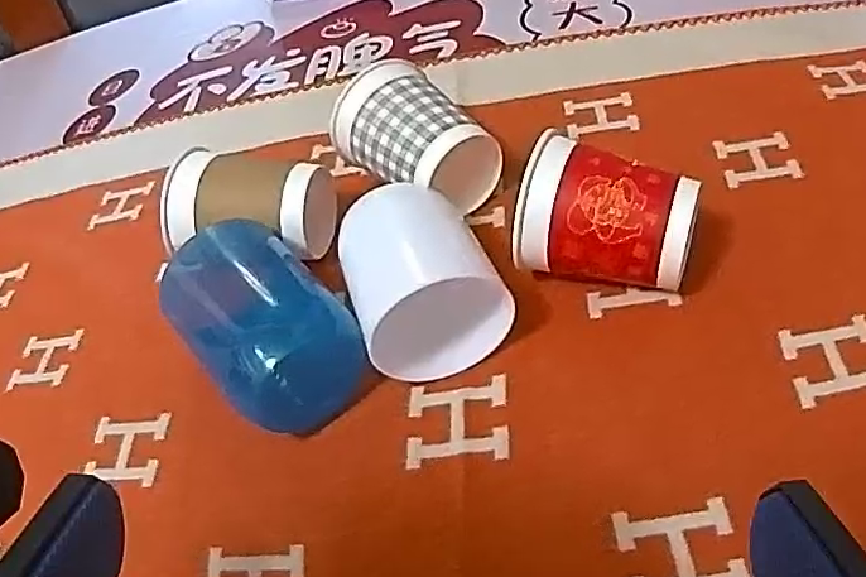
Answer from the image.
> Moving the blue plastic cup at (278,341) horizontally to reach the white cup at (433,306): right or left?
Right.
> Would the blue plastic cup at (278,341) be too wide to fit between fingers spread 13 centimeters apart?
No.
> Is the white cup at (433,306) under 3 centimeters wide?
No.
